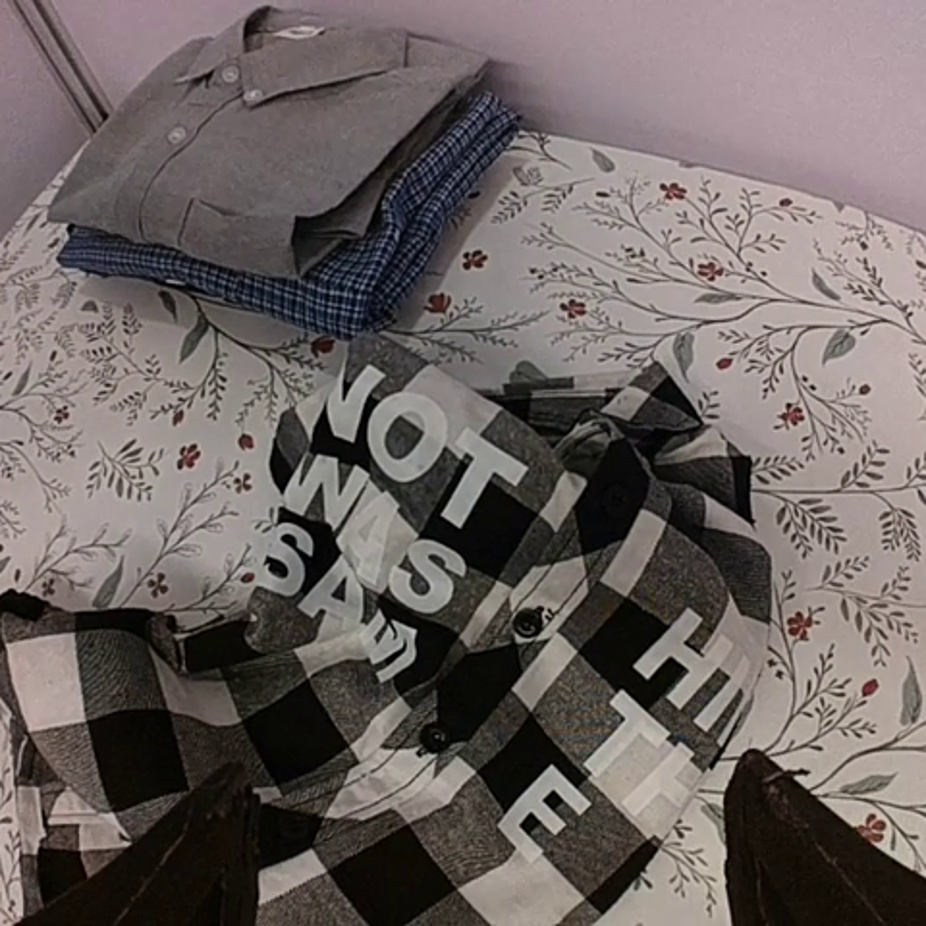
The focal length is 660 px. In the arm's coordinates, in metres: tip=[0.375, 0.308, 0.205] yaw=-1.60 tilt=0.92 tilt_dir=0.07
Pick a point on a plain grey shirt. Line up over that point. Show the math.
Plain grey shirt: pixel (249, 136)
Spot straight below the gripper: (544, 781)
Error right in the picture ≈ -0.143 m
Error up in the picture ≈ 0.325 m
Picture right, in the arm's axes = (cos(yaw), sin(yaw)) = (cos(-1.60), sin(-1.60)) = (-0.029, -1.000)
Picture up, in the arm's axes = (-sin(yaw), cos(yaw)) = (1.000, -0.029)
Move = error right × picture right + error up × picture up = -0.143 × (-0.029, -1.000) + 0.325 × (1.000, -0.029) = (0.329, 0.134) m
New position = tip + move = (0.375, 0.308) + (0.329, 0.134) = (0.704, 0.442) m
Distance to move = √(0.329² + 0.134²) = 0.355 m
Lined up before the move (within 0.02 m)? 0.355 ≥ 0.02, so no
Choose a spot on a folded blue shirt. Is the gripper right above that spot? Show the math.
Folded blue shirt: pixel (384, 253)
Spot straight below the gripper: (544, 781)
Error right in the picture ≈ -0.065 m
Error up in the picture ≈ 0.250 m
Picture right, in the arm's axes = (cos(yaw), sin(yaw)) = (cos(-1.60), sin(-1.60)) = (-0.029, -1.000)
Picture up, in the arm's axes = (-sin(yaw), cos(yaw)) = (1.000, -0.029)
Move = error right × picture right + error up × picture up = -0.065 × (-0.029, -1.000) + 0.250 × (1.000, -0.029) = (0.252, 0.058) m
New position = tip + move = (0.375, 0.308) + (0.252, 0.058) = (0.627, 0.366) m
Distance to move = √(0.252² + 0.058²) = 0.259 m
Lined up (within 0.02 m)? 0.259 ≥ 0.02, so no
